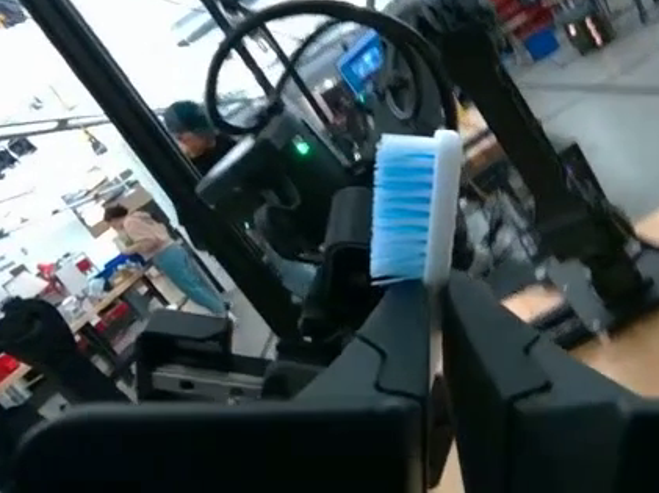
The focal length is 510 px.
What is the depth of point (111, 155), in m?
4.999
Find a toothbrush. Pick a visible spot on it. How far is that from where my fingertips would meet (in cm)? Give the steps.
Where the fingertips would meet: at (438, 293), depth ≈ 10.9 cm
Toothbrush: at (417, 163), depth ≈ 9.8 cm
Ahead = object depth − fingertip depth = 9.8 − 10.9 = -1.1 cm
Right of the fingertips ≈ -0.5 cm
Down from the fingertips ≈ -2.7 cm
Straight-line distance = √(ahead² + right² + down²) = √((-1.1)² + (-0.5)² + (-2.7)²) = 3.0 cm
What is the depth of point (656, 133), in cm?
323.6
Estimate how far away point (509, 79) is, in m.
0.532
